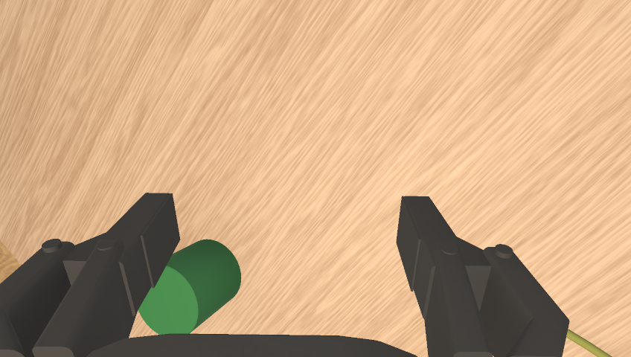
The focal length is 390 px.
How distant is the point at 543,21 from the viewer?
0.504ft

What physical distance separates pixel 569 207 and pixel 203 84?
18.5 centimetres

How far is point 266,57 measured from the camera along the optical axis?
197 mm

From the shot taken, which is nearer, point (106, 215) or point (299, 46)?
point (299, 46)

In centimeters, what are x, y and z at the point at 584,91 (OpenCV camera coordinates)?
(10.5, -3.4, 15.3)

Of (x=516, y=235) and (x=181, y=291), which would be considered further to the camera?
(x=181, y=291)

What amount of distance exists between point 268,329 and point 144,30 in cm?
18.4

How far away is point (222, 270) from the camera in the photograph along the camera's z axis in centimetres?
21.1

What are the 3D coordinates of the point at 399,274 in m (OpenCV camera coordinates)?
(0.041, 0.047, 0.192)

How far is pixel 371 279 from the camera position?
198mm

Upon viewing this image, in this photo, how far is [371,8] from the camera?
0.17m

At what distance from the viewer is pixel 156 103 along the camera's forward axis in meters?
0.23

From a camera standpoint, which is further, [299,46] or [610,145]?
[299,46]

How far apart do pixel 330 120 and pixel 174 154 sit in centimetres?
9.8

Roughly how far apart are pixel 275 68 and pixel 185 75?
0.06 metres

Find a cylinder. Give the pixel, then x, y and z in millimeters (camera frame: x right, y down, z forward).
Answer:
[192, 288], at (-59, 53, 189)

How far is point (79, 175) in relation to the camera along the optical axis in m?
0.26

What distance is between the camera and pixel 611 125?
15.1 centimetres
